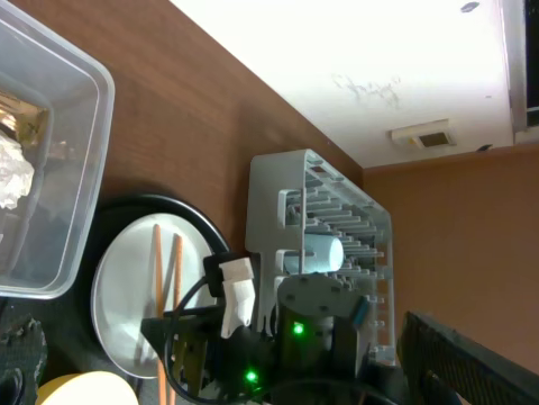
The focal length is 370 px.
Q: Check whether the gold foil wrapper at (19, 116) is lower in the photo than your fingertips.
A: No.
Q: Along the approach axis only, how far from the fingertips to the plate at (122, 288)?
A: About 25.5 cm.
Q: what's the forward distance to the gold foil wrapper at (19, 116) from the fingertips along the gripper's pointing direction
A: About 24.0 cm along the axis.
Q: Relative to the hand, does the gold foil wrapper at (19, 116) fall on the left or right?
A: The gold foil wrapper at (19, 116)? left.
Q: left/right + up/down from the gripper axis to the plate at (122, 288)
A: Go 11.4 cm left and 19.4 cm down.
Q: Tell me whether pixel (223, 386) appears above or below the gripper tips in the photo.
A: In the photo, pixel (223, 386) is below the gripper tips.
